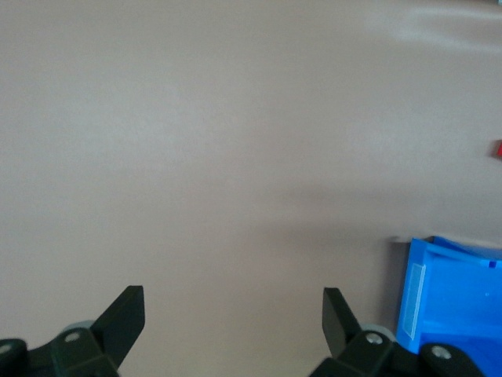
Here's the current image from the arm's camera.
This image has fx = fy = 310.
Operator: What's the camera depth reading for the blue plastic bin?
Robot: About 664 millimeters.
